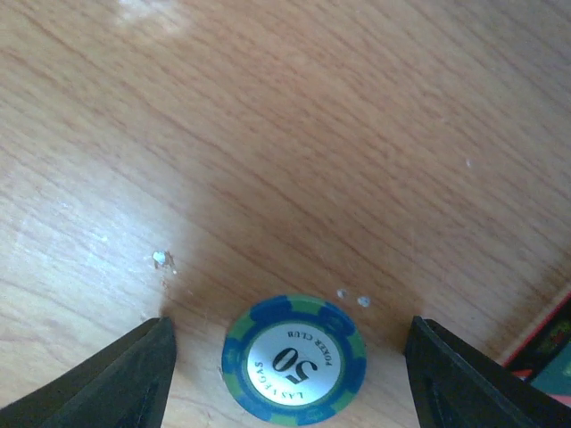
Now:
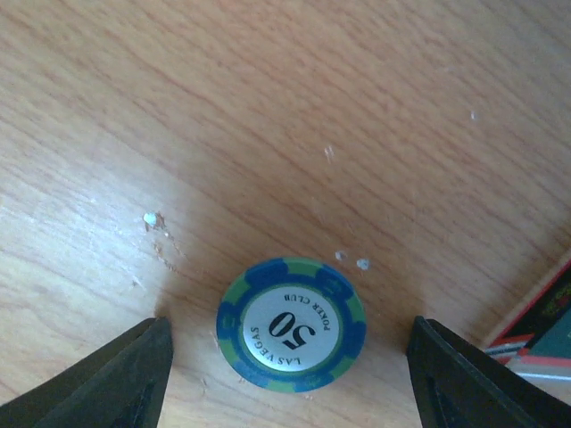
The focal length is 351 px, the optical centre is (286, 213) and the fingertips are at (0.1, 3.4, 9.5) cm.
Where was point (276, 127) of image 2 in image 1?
[281, 172]
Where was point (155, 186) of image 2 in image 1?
[165, 226]
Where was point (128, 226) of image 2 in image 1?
[137, 264]
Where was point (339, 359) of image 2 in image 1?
[340, 393]
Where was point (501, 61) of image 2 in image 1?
[495, 113]
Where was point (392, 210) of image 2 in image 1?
[391, 251]
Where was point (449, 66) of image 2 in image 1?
[445, 117]
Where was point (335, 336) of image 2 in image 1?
[336, 371]
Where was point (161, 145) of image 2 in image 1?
[172, 188]
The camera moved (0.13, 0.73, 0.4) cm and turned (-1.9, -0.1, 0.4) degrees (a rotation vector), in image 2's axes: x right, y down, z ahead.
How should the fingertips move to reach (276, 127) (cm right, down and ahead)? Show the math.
Match in image 1: (281, 172)
Lens distortion: small
Corrected for the turn = (281, 172) rotated by (1.9, 0.1, -0.4) degrees = (281, 160)
Parallax in y = 160 − 127 = 33 px
Pixels from centre = 160 − 213 = -53 px
Depth = (focal length × move down − pixels from centre × move ahead) ÷ parallax = (351 × 0.73 − (-53) × 0.4) ÷ 33 = (256.23 − (-21.2)) ÷ 33 = 277.43 ÷ 33 = 8.4 cm
Right of the camera = (x − centre x) × depth ÷ focal length = (276 − 286) × 8.4 ÷ 351 = -0.2 cm
Down from the camera = (y − centre y) × depth ÷ focal length = (127 − 213) × 8.4 ÷ 351 = -2.1 cm
From the fingertips = (right, down, depth) − fingertips = (-0.2, -2.1, 8.4) − (0.1, 3.4, 9.5) = (-0.3, -5.5, -1.1) cm
If I closed now, would that point be between the fingertips? no
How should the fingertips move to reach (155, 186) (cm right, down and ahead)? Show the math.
Match in image 1: (165, 226)
Lens distortion: small
Corrected for the turn = (165, 226) rotated by (1.9, 0.1, -0.4) degrees = (166, 215)
Parallax in y = 215 − 186 = 29 px
Pixels from centre = 215 − 213 = 2 px
Depth = (focal length × move down − pixels from centre × move ahead) ÷ parallax = (351 × 0.73 − 2 × 0.4) ÷ 29 = (256.23 − 0.8) ÷ 29 = 255.43 ÷ 29 = 8.8 cm
Right of the camera = (x − centre x) × depth ÷ focal length = (155 − 286) × 8.8 ÷ 351 = -3.3 cm
Down from the camera = (y − centre y) × depth ÷ focal length = (186 − 213) × 8.8 ÷ 351 = -0.7 cm
From the fingertips = (right, down, depth) − fingertips = (-3.3, -0.7, 8.8) − (0.1, 3.4, 9.5) = (-3.4, -4.1, -0.7) cm
If I closed now, would that point be between the fingertips? no
